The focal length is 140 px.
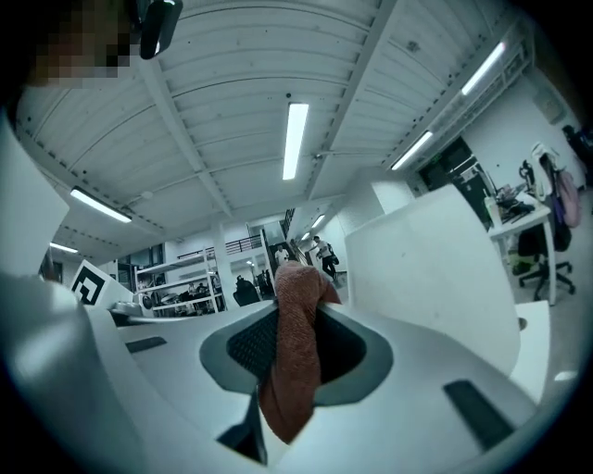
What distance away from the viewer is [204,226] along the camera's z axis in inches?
121.07

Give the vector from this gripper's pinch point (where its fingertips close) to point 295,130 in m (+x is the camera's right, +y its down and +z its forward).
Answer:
(-0.022, -1.203, 1.251)

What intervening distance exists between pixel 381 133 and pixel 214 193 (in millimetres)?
3371

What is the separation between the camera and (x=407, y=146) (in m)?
2.36

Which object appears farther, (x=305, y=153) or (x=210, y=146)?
(x=305, y=153)

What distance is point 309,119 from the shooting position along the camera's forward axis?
1.65 meters

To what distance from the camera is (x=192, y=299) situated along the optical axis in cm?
234.2

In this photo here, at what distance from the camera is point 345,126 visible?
1683 millimetres

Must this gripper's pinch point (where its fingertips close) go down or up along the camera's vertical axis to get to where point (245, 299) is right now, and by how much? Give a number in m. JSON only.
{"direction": "down", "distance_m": 1.014}

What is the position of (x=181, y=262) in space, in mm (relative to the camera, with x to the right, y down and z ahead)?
(-2430, 607, 2382)

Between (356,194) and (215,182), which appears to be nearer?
(215,182)

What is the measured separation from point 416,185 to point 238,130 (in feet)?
15.54

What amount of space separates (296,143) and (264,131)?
56.2cm

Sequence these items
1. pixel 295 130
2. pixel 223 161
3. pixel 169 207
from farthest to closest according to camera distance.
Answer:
pixel 169 207
pixel 223 161
pixel 295 130

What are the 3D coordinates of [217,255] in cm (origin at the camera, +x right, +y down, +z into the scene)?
(-183.9, 49.6, 291.6)

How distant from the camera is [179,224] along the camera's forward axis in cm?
296.8

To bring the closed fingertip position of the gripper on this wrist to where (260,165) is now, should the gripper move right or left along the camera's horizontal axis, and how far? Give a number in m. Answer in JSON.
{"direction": "left", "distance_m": 0.640}

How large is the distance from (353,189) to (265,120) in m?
2.91

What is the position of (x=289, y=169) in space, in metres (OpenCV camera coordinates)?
(-0.121, -0.951, 1.973)

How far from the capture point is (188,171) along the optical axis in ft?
5.86

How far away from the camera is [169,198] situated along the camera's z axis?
2.08 meters

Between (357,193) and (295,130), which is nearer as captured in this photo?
(295,130)

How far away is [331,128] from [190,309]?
444.4 cm

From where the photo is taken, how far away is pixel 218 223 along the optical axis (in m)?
3.14

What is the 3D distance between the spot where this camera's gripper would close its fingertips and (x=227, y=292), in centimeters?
322.0

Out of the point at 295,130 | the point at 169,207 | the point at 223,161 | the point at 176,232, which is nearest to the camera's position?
the point at 295,130

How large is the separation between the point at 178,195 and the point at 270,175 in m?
1.84
